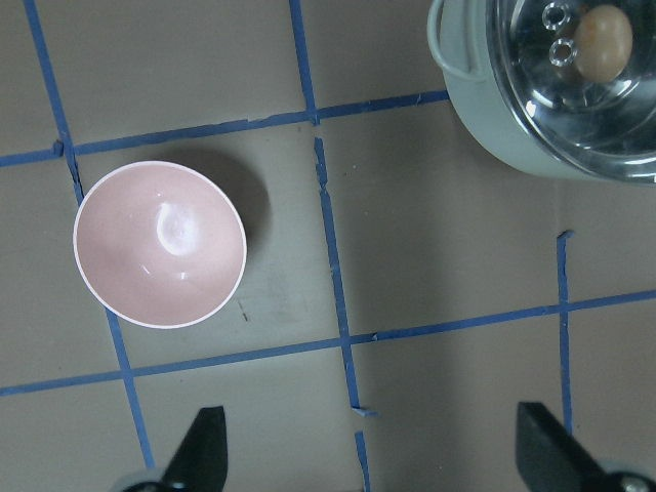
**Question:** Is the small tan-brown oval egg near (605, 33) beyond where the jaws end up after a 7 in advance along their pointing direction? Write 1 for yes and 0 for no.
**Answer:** 1

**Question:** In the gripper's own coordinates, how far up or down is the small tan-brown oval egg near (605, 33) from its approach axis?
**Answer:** up: 7.9 in

